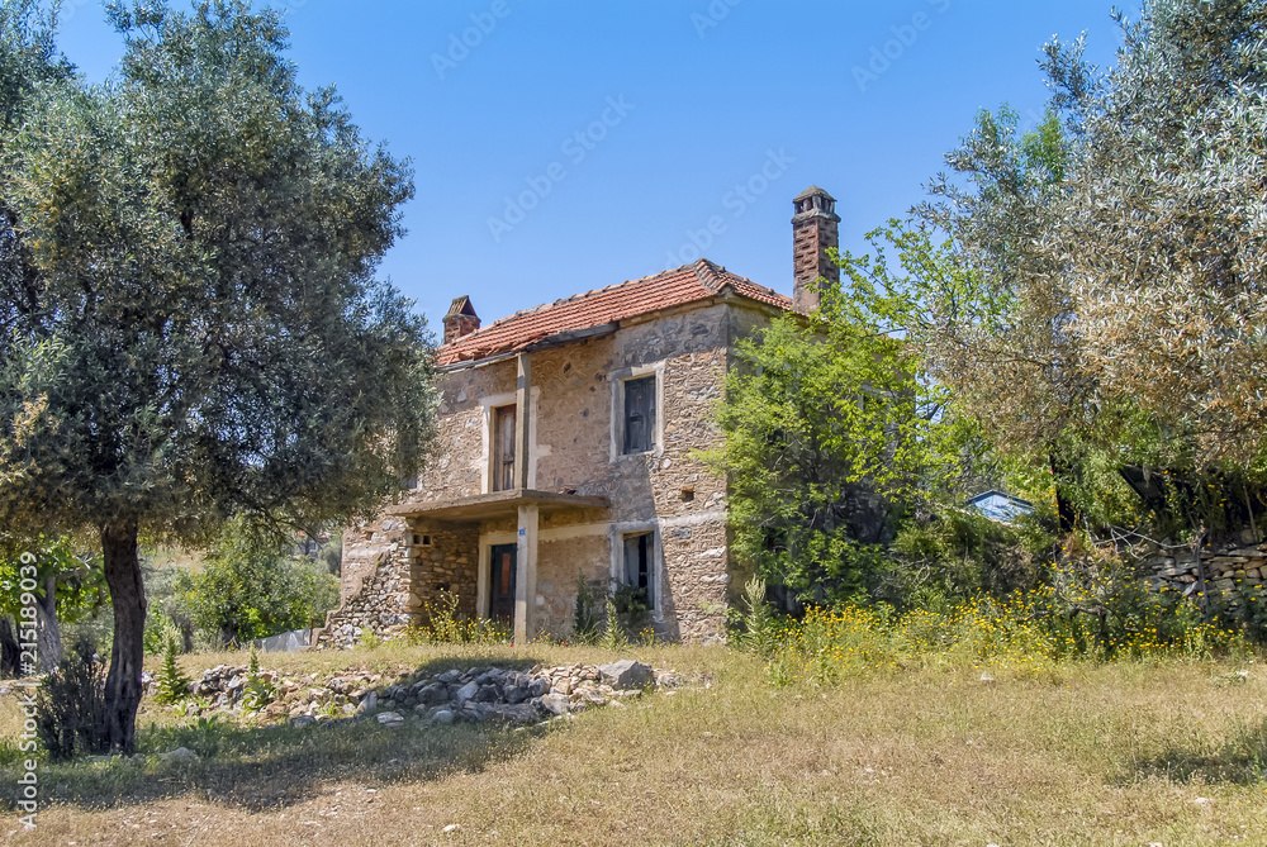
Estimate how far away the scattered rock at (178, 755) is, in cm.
931.2
